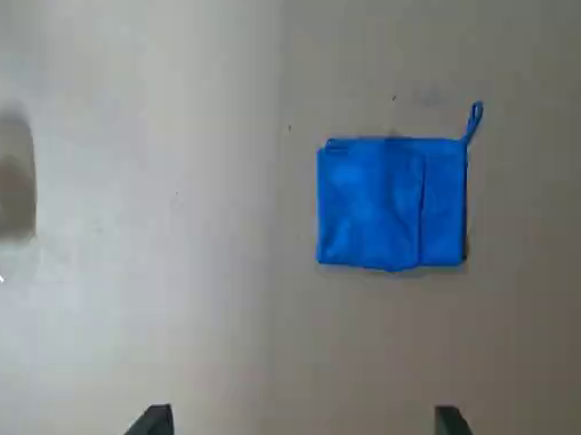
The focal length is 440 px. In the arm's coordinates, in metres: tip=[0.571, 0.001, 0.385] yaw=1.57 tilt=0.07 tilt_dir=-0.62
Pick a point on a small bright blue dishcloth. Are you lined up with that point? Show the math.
Small bright blue dishcloth: pixel (392, 193)
Spot straight below the gripper: (337, 248)
Gap right in the picture ≈ 0.062 m
Gap up in the picture ≈ 0.063 m
Picture right, in the arm's axes = (cos(yaw), sin(yaw)) = (cos(1.57), sin(1.57)) = (0.001, 1.000)
Picture up, in the arm's axes = (-sin(yaw), cos(yaw)) = (-1.000, 0.001)
Move = gap right × picture right + gap up × picture up = 0.062 × (0.001, 1.000) + 0.063 × (-1.000, 0.001) = (-0.063, 0.062) m
Goal = tip + move = (0.571, 0.001) + (-0.063, 0.062) = (0.508, 0.063) m
Length of the move = √((-0.063)² + 0.062²) = 0.088 m
Lined up (within 0.02 m)? 0.088 ≥ 0.02, so no
